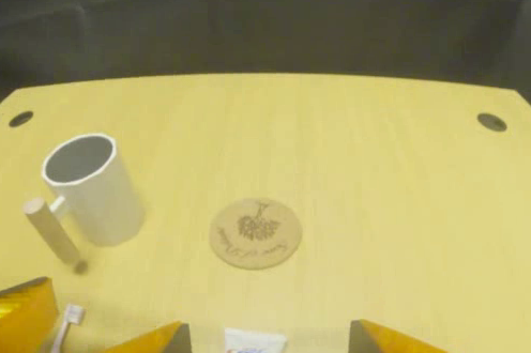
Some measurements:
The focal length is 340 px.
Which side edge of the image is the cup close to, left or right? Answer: left
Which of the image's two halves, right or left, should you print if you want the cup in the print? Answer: left
